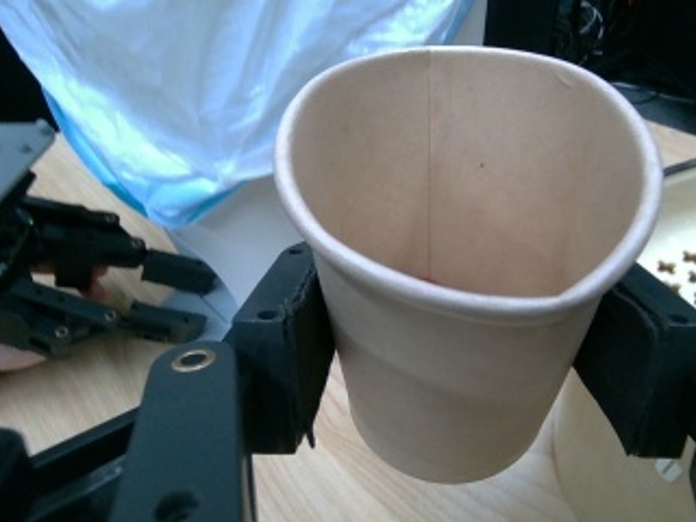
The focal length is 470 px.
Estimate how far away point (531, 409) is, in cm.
8.3
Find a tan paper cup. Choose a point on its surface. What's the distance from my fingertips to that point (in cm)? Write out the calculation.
Where the fingertips would meet: pixel (449, 288), depth ≈ 11.2 cm
Tan paper cup: pixel (468, 172), depth ≈ 11.2 cm
Ahead = object depth − fingertip depth = 11.2 − 11.2 = 0.0 cm
Right of the fingertips ≈ 0.4 cm
Down from the fingertips ≈ -2.7 cm
Distance = √(ahead² + right² + down²) = √(0.0² + 0.4² + (-2.7)²) = 2.7 cm
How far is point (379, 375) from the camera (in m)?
0.08
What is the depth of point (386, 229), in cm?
11.7
